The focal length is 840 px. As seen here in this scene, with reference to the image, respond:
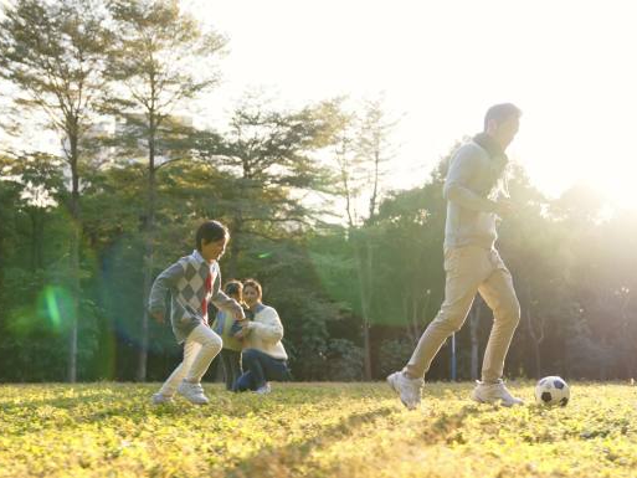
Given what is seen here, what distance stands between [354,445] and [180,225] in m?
28.3

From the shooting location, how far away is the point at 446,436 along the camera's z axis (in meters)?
5.28

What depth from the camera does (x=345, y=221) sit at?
127 feet

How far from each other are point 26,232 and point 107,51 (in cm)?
1171

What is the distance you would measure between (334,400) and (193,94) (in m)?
22.9

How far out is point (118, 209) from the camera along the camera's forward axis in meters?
31.4

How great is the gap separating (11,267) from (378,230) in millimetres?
15785

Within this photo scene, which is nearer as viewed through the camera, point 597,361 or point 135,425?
point 135,425

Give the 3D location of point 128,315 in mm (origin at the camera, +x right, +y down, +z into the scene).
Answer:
(-8371, 3396, 37577)

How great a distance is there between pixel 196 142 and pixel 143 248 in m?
6.40

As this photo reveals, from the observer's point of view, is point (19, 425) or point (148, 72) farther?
point (148, 72)

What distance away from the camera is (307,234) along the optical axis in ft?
119

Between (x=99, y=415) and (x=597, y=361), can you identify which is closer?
(x=99, y=415)

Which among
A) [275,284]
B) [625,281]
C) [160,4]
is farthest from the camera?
[625,281]

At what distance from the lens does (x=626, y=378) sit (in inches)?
1649

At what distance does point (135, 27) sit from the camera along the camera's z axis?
29.9 meters

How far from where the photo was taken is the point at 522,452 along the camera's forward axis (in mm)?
4568

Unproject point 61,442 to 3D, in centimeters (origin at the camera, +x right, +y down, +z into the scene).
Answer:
(-155, 123, 515)

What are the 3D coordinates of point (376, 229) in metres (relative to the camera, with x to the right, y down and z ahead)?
(2.59, -0.44, 37.37)

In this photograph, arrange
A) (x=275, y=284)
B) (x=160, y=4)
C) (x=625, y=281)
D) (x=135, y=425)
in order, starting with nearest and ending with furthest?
(x=135, y=425) → (x=160, y=4) → (x=275, y=284) → (x=625, y=281)

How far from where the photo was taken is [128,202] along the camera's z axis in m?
32.2

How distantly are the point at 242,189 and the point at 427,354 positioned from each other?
87.6 feet

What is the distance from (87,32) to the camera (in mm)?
29274
